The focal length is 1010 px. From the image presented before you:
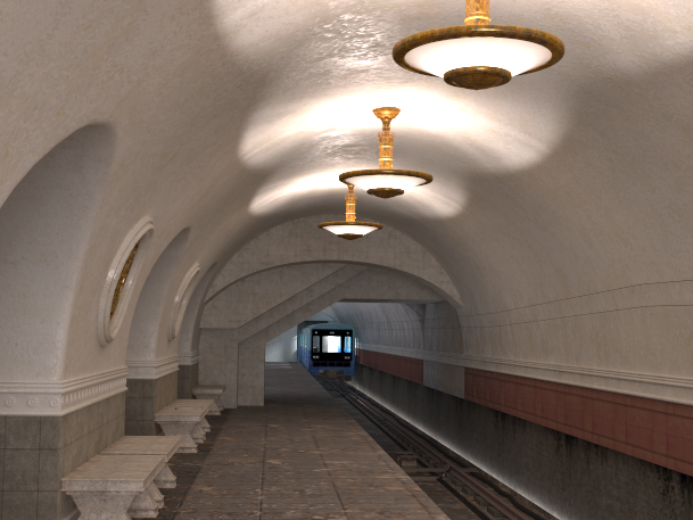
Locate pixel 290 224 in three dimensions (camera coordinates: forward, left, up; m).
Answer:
(20.24, 1.12, 0.71)

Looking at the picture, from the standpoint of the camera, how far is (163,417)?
13396 millimetres

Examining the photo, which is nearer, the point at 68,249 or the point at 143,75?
the point at 143,75

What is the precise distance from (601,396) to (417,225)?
22.9ft

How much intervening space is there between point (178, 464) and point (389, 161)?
4.57 m

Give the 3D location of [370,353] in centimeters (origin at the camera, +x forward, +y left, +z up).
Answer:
(4131, -98, -382)

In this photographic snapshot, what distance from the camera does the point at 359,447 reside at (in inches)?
565

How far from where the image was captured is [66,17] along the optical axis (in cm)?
441

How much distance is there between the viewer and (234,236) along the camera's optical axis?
17249 mm

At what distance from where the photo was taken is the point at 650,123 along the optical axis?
27.0 feet

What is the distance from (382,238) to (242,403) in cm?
511

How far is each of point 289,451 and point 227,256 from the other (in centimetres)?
601

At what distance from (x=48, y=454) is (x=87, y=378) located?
44.6 inches

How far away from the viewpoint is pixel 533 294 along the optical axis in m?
14.9

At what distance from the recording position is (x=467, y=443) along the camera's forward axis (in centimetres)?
2127

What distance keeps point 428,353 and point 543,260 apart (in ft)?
40.8

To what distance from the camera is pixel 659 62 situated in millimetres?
7246

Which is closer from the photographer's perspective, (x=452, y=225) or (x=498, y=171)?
(x=498, y=171)

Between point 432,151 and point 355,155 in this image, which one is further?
point 355,155

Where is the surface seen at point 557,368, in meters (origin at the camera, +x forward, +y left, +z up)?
(14.29, -2.98, -1.53)

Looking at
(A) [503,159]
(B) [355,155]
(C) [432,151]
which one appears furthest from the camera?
(B) [355,155]

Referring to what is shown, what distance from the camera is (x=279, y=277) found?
69.0 ft

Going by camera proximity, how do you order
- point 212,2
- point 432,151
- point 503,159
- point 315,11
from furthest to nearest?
point 432,151, point 503,159, point 315,11, point 212,2
